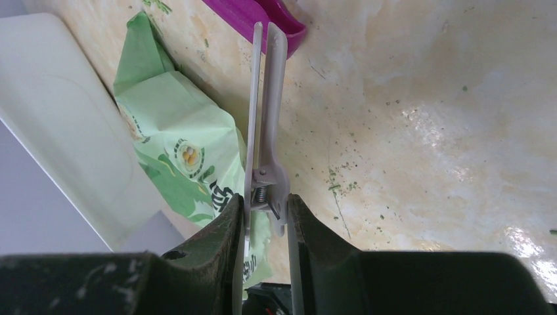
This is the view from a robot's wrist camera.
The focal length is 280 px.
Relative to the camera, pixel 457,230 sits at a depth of 17 cm.
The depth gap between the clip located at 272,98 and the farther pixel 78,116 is 31 cm.
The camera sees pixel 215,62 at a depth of 24 cm.
